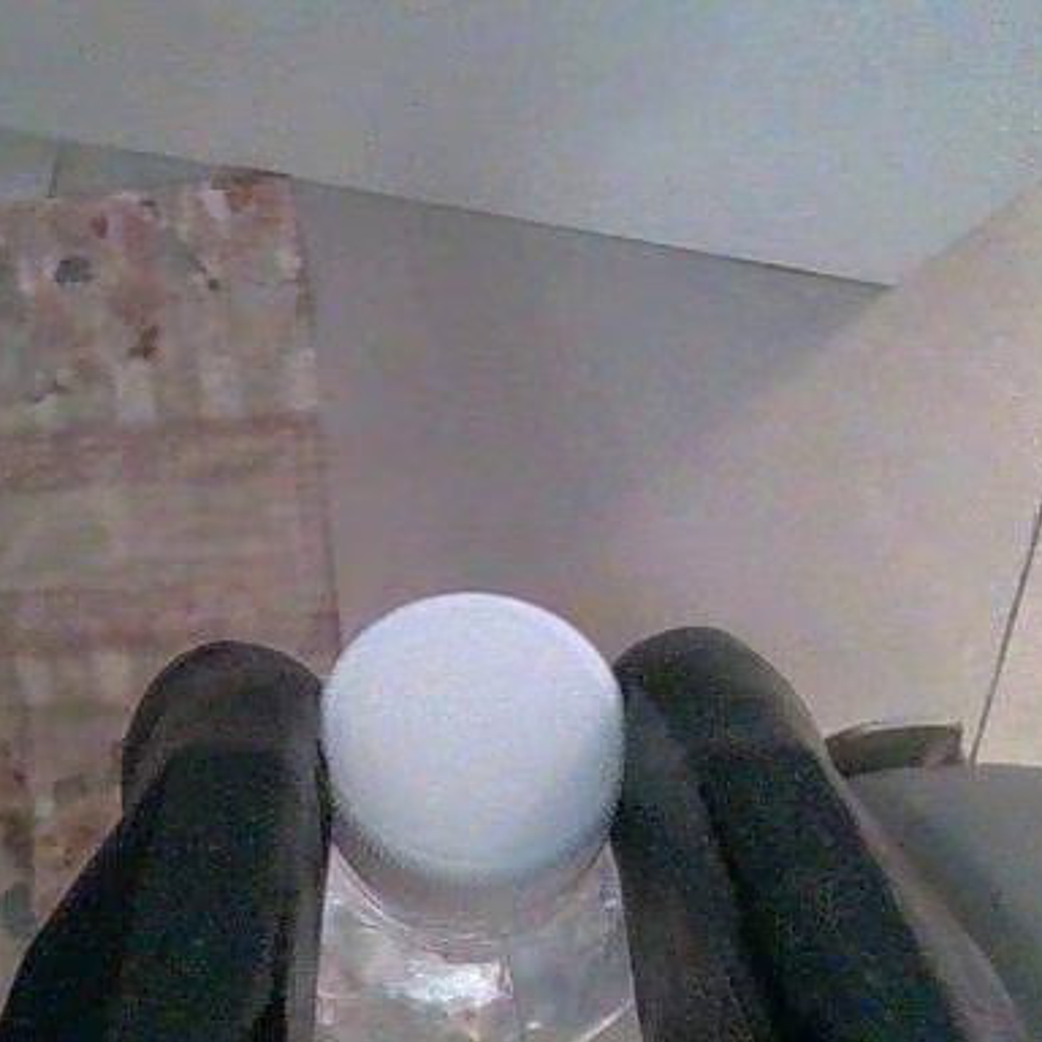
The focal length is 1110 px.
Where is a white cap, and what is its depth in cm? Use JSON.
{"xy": [473, 744], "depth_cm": 9.0}
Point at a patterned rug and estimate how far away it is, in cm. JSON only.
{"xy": [6, 598], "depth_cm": 66.6}
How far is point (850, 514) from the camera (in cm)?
59.8
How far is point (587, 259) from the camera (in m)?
0.598
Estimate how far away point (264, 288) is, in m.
0.621
